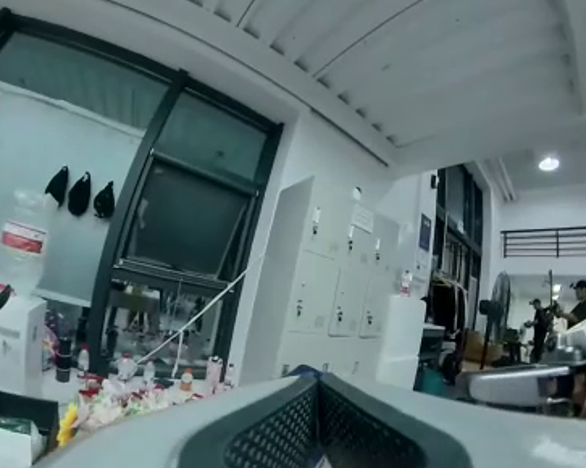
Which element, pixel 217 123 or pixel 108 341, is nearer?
pixel 108 341

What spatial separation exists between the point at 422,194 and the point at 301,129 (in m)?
1.99

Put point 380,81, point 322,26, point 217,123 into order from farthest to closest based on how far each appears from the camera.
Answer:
point 217,123 > point 380,81 > point 322,26

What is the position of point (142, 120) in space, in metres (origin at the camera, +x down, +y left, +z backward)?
(-0.871, 1.147, -1.661)

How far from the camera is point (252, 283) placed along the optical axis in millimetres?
1733

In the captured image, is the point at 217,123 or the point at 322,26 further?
the point at 217,123

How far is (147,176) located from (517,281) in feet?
26.36

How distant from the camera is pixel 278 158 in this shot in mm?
2029

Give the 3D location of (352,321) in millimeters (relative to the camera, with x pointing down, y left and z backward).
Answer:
(575, -384, -1491)

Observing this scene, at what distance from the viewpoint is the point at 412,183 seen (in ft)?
9.47

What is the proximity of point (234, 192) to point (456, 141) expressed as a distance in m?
2.11

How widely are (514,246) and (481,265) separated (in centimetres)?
141.7

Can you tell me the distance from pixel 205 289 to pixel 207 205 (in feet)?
2.16

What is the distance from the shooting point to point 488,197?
17.838 ft

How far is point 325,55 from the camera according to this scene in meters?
1.71

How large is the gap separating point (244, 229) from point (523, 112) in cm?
256.4

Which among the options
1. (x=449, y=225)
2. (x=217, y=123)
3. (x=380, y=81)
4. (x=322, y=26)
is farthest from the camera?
(x=449, y=225)

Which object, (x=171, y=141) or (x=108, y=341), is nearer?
(x=108, y=341)

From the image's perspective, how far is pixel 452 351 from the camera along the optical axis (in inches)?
112.51

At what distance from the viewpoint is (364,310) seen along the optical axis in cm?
155.3

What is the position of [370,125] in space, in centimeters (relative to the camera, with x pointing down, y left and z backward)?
(-113.7, -77.5, -233.7)

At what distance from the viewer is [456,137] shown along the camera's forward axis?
199.5 cm

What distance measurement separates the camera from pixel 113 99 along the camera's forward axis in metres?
1.54
